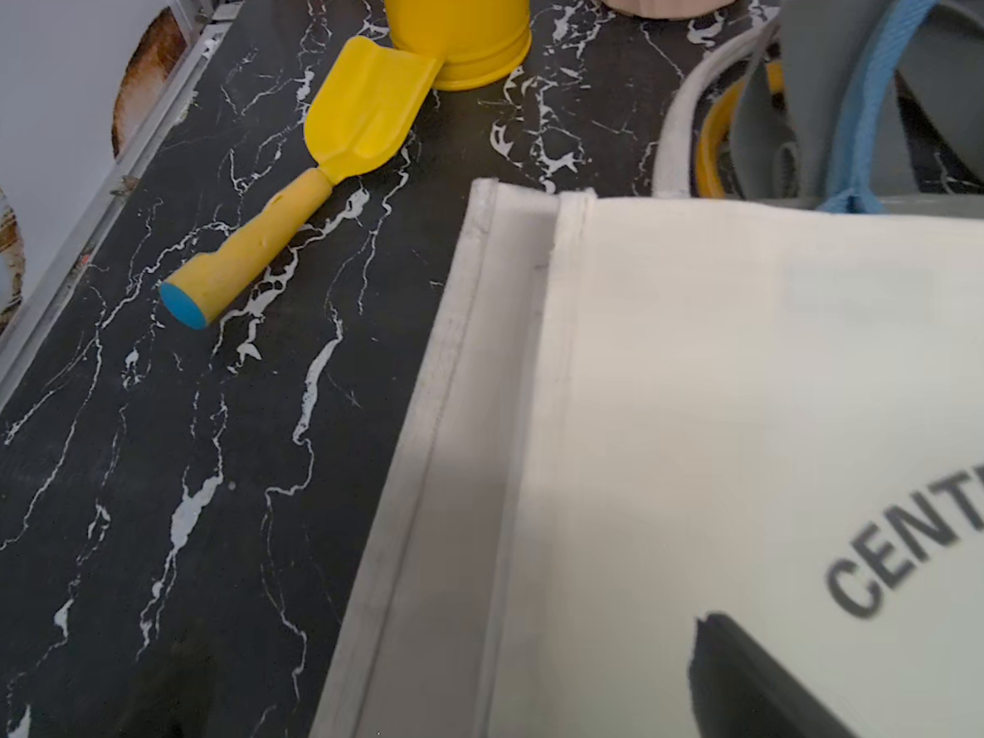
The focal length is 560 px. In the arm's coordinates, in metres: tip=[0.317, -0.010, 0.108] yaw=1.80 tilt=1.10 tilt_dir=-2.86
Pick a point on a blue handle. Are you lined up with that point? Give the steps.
Blue handle: at (865, 138)
Going straight down, the gripper lands at: (485, 700)
Offset right in the picture ~ 0.132 m
Offset up in the picture ~ 0.138 m
Picture right, in the arm's axes = (cos(yaw), sin(yaw)) = (cos(1.80), sin(1.80)) = (-0.227, 0.974)
Picture up, in the arm's axes = (-sin(yaw), cos(yaw)) = (-0.974, -0.227)
Move = offset right * picture right + offset up * picture up = 0.132 * (-0.227, 0.974) + 0.138 * (-0.974, -0.227) = (-0.164, 0.097) m
New position = tip + move = (0.317, -0.010) + (-0.164, 0.097) = (0.153, 0.087) m
Distance to move = sqrt((-0.164)**2 + 0.097**2) = 0.191 m
Lined up (within 0.02 m)? 0.191 >= 0.02, so no
